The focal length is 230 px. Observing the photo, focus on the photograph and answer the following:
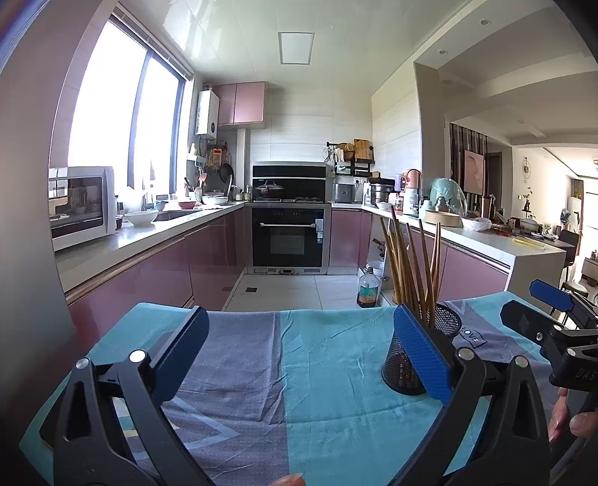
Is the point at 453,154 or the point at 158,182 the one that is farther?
the point at 453,154

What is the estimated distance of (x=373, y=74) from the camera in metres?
1.906

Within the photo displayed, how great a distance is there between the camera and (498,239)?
75.4cm

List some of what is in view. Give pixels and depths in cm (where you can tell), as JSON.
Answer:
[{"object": "tiled kitchen floor", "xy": [291, 292], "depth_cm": 204.1}, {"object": "oven", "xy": [288, 239], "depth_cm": 235.1}, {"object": "chopsticks", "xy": [411, 265]}]

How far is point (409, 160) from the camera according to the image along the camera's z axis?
5.881ft

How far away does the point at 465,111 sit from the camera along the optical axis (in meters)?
2.161

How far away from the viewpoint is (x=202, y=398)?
201 mm

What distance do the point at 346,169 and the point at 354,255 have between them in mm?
1044

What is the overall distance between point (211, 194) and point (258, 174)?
2.095 ft

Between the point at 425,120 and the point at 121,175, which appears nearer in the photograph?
the point at 121,175

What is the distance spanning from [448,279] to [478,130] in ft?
10.336

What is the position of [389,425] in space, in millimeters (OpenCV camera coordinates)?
(94, 194, 172)

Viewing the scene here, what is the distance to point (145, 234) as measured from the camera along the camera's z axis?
0.675m

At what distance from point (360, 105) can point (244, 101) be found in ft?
4.775

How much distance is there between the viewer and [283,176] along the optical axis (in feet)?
8.438

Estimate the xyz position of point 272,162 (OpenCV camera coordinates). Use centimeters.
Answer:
(-32.7, -91.4, 254.6)

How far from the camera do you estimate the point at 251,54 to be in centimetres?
159.2

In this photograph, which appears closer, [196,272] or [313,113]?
[196,272]
